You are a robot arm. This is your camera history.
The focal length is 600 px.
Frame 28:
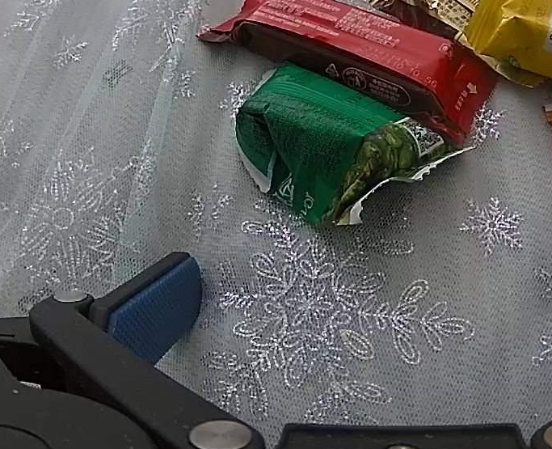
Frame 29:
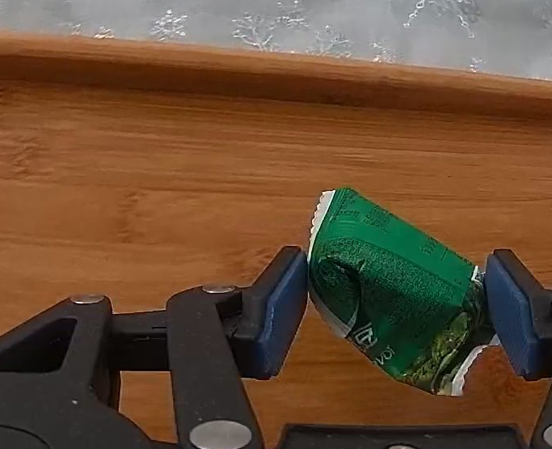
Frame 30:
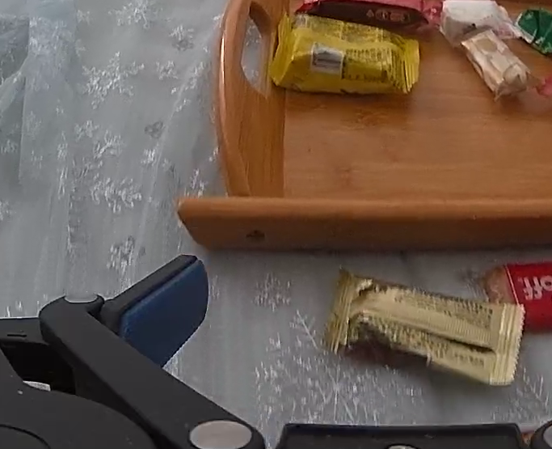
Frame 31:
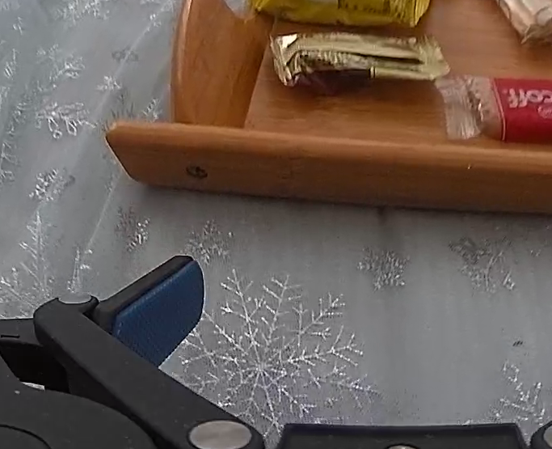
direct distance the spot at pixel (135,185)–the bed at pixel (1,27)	12.2 centimeters
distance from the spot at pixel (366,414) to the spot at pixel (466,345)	3.8 centimeters
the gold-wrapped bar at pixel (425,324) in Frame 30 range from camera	22.3 centimeters
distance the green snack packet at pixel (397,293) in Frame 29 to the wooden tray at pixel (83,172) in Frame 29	12.8 centimeters
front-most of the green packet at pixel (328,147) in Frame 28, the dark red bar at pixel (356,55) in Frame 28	the green packet
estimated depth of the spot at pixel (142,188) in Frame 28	17.0 centimeters
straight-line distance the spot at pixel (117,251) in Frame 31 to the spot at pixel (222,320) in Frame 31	4.5 centimeters
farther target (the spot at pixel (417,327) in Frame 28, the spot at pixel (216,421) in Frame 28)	the spot at pixel (417,327) in Frame 28
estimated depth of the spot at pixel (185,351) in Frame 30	22.8 centimeters
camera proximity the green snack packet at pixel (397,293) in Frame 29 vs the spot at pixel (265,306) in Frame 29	the spot at pixel (265,306) in Frame 29
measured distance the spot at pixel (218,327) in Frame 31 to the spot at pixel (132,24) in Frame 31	17.4 centimeters
